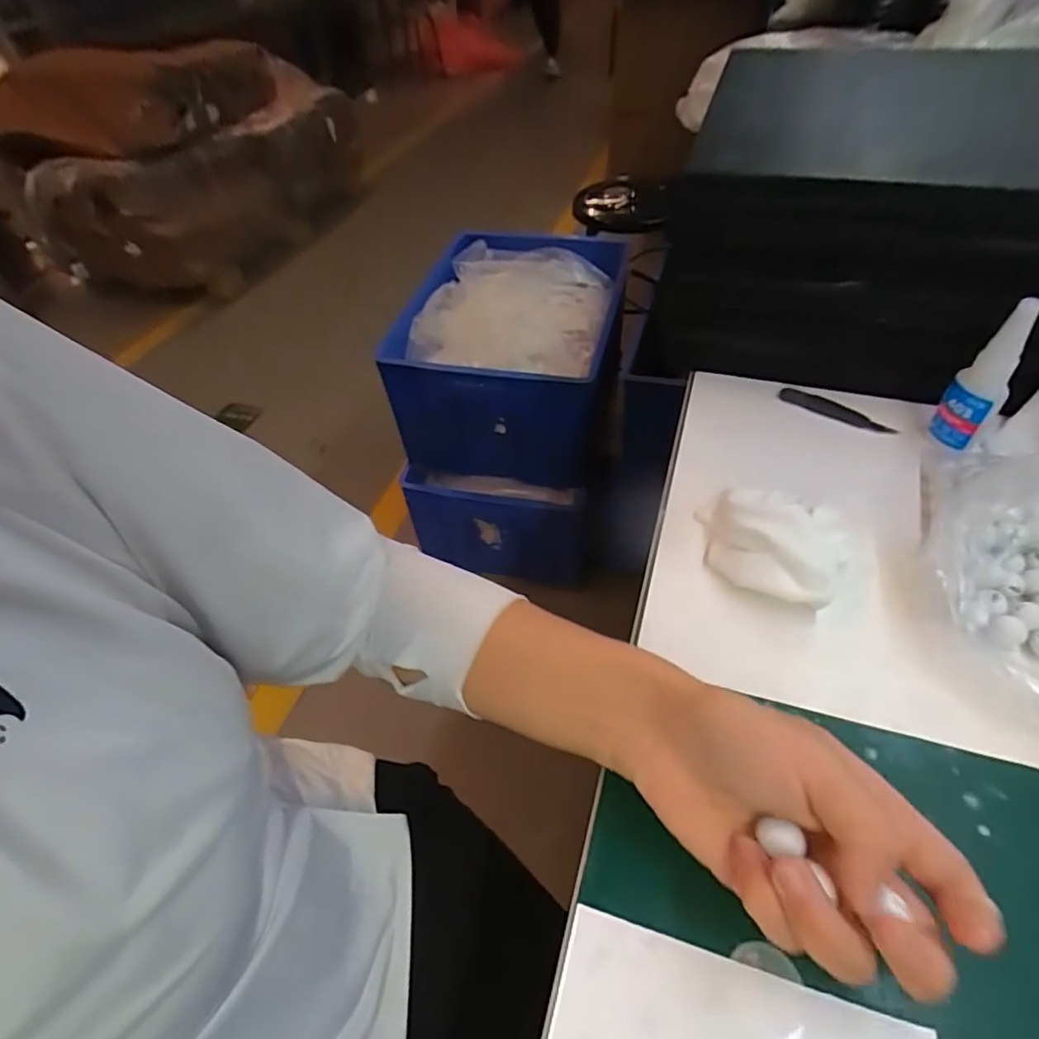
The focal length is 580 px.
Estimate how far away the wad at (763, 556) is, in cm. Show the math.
Endpoints: (696, 516), (847, 562)
True size ≈ 9.6 cm
Apparent size = sqrt((847 - 696)^2 + (562 - 516)^2) = 158 px
Distance from the camera = focal length * true size / apparent size = 580 * 9.6 / 158 = 35.2 cm
